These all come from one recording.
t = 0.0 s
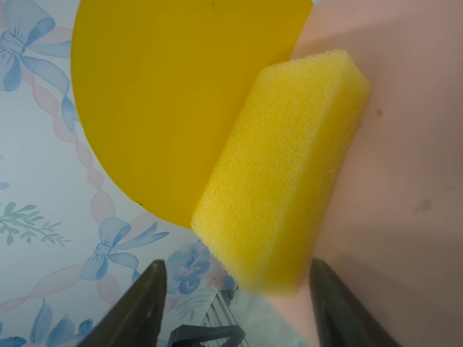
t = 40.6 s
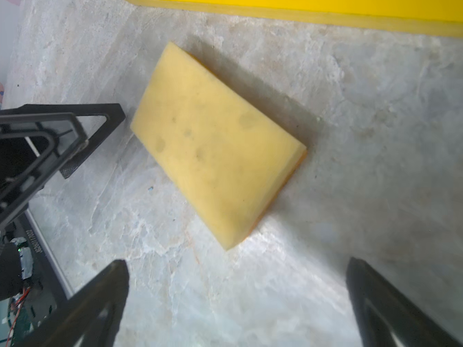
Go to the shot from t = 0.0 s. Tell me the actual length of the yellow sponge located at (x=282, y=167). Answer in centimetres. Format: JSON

{"value_cm": 11.6}

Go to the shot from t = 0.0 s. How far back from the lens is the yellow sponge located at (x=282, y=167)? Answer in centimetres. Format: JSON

{"value_cm": 11.3}

